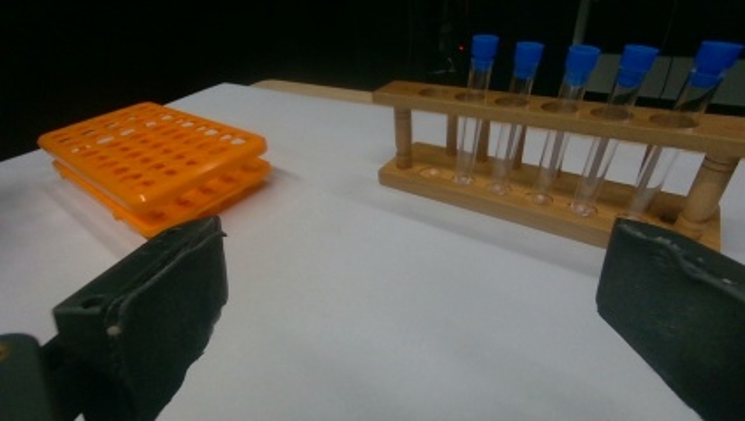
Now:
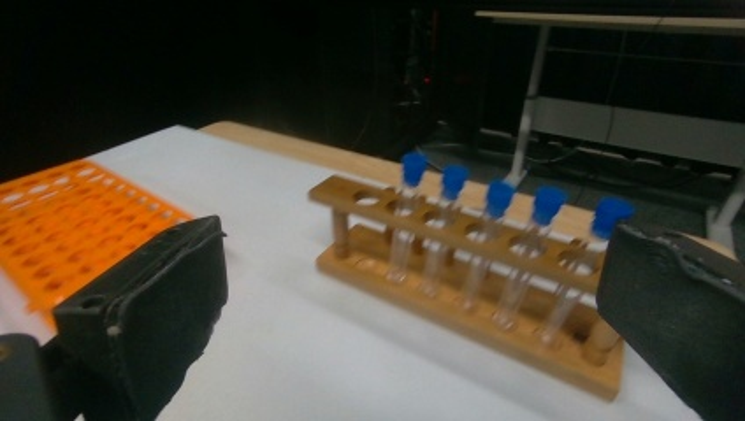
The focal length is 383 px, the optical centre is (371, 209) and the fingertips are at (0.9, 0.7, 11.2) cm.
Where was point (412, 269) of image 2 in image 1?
[478, 173]
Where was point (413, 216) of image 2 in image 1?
[483, 102]
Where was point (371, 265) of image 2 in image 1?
[435, 174]
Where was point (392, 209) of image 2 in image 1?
[460, 99]
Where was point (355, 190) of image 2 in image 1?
[420, 89]
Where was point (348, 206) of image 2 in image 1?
[413, 101]
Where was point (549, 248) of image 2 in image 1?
[637, 113]
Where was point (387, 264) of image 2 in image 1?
[452, 170]
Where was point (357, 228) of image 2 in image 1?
[417, 145]
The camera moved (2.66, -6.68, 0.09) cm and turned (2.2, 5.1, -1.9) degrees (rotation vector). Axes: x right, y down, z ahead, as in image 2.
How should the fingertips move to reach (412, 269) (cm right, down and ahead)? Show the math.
Same point in image 1: (478, 173)
Lens distortion: small
Corrected for the turn = (478, 173) rotated by (-2.2, -5.1, 1.9) degrees = (443, 191)
Shift in y = 191 - 269 = -78 px
Pixels from centre = 191 - 209 = -18 px
Depth = (focal length · move down - pixels from centre · move ahead) / shift = (383 · (-6.68) - (-18) · 0.09) / (-78) = (-2558.44 - (-1.62)) / (-78) = -2556.82 / (-78) = 32.8 cm
Right of the camera = (x - centre x) · depth / focal length = (412 - 371) · 32.8 / 383 = 3.5 cm
Down from the camera = (y - centre y) · depth / focal length = (269 - 209) · 32.8 / 383 = 5.1 cm
Offset = (right, down, depth) - fingertips = (3.5, 5.1, 32.8) - (0.9, 0.7, 11.2) = (2.6, 4.4, 21.6) cm
Would closing now pinch that exact spot? no
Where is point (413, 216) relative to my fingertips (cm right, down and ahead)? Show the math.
Same point in image 1: (483, 102)
Lens distortion: small
Corrected for the turn = (483, 102) rotated by (-2.2, -5.1, 1.9) degrees = (449, 123)
Shift in y = 123 - 216 = -93 px
Pixels from centre = 123 - 209 = -86 px
Depth = (focal length · move down - pixels from centre · move ahead) / shift = (383 · (-6.68) - (-86) · 0.09) / (-93) = (-2558.44 - (-7.74)) / (-93) = -2550.7 / (-93) = 27.4 cm
Right of the camera = (x - centre x) · depth / focal length = (413 - 371) · 27.4 / 383 = 3.0 cm
Down from the camera = (y - centre y) · depth / focal length = (216 - 209) · 27.4 / 383 = 0.5 cm
Offset = (right, down, depth) - fingertips = (3.0, 0.5, 27.4) - (0.9, 0.7, 11.2) = (2.1, -0.2, 16.2) cm
Would closing now pinch that exact spot? no
